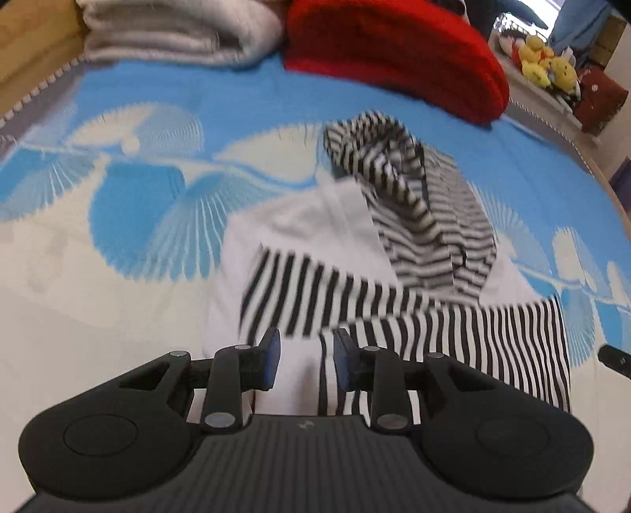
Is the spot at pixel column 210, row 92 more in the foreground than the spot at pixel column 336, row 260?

no

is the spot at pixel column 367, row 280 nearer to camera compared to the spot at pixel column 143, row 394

no

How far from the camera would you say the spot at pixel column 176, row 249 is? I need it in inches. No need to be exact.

~12 inches

